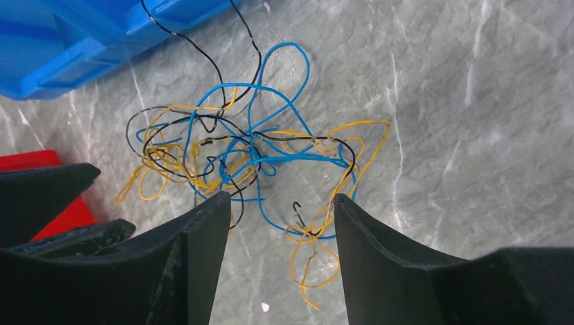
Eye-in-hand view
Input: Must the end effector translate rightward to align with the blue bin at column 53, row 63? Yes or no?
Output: no
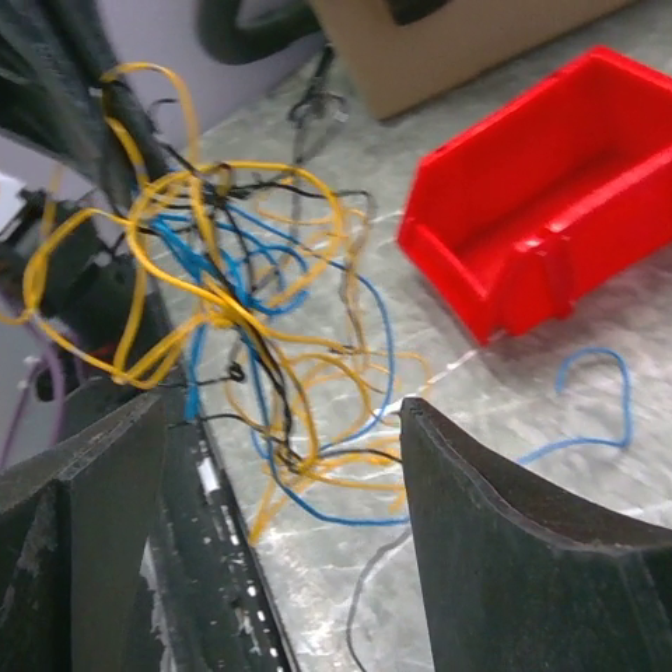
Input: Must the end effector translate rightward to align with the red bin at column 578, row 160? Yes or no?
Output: yes
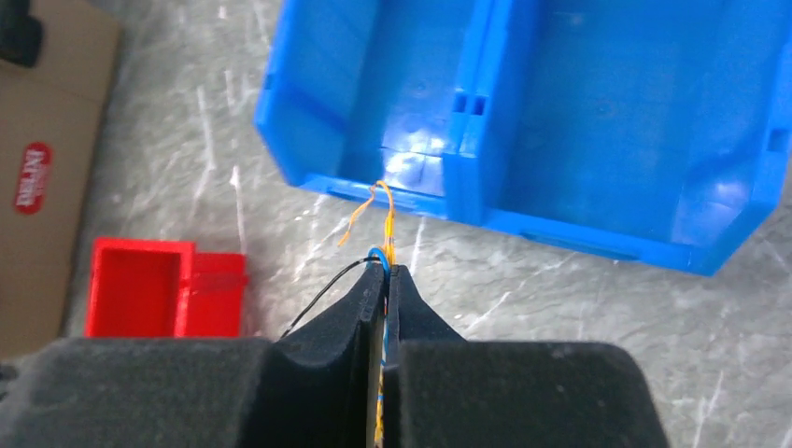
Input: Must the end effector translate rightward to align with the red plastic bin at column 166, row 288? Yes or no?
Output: no
